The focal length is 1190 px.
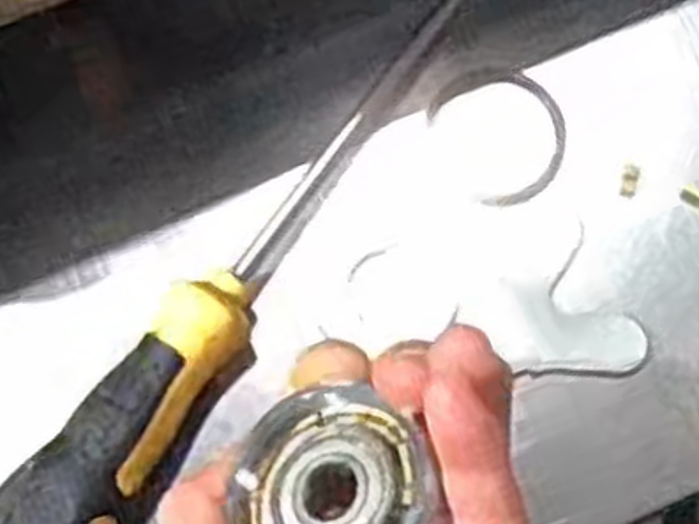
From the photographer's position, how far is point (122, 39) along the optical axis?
0.365m

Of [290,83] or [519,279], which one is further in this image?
[290,83]

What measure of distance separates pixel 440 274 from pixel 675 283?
6.6cm

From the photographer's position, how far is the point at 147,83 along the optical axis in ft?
1.214

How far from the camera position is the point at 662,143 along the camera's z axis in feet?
1.123

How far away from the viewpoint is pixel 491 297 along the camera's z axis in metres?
0.335

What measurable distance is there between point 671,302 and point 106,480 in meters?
0.161

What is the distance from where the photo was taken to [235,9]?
14.84 inches

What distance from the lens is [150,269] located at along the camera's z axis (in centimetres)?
35.1

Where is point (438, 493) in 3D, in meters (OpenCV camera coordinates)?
(0.019, 0.048, 0.247)

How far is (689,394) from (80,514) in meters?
0.166

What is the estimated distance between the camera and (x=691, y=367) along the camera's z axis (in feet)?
1.075

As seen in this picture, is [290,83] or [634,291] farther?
[290,83]

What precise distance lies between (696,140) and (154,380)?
0.548 feet

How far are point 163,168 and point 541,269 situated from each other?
4.85 inches

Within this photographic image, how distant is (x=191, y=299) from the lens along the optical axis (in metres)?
0.316

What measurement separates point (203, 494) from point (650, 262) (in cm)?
14.7

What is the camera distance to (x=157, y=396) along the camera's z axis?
31.2cm

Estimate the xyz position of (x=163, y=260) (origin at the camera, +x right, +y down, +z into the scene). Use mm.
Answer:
(-54, 0, 352)

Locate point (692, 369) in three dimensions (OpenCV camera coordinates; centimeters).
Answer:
(9.6, 3.0, 32.8)

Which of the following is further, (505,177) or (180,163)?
(180,163)
